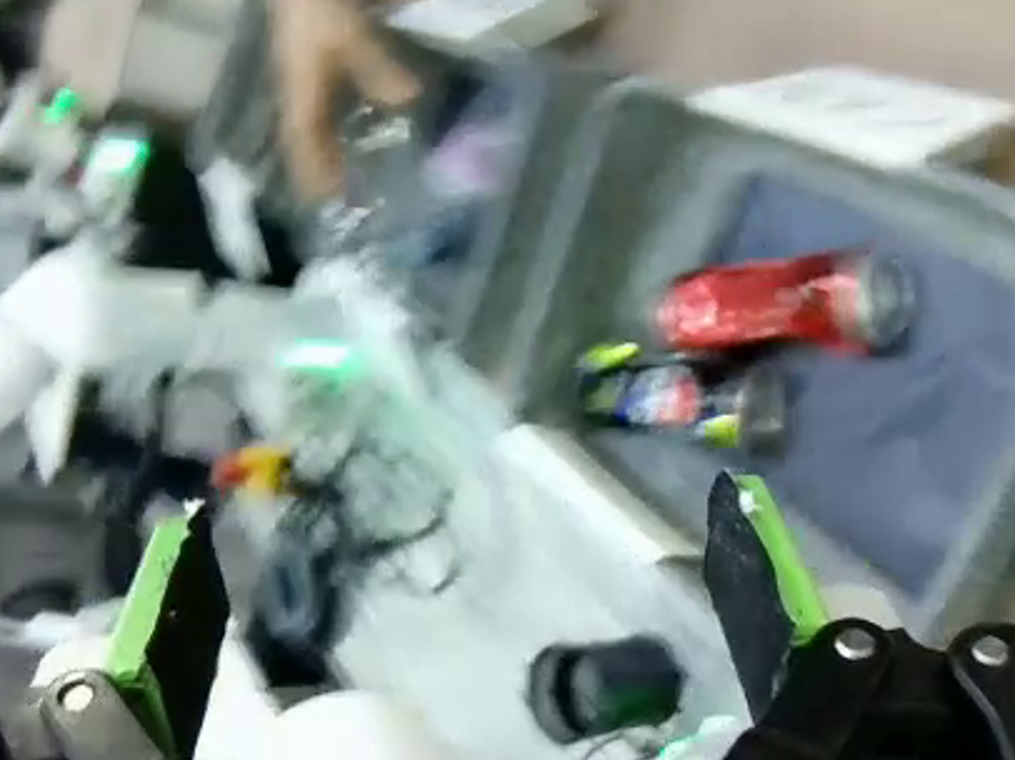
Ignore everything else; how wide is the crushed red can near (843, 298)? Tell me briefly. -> Something like 0.041 m.
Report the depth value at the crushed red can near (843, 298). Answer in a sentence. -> It's 0.416 m away.
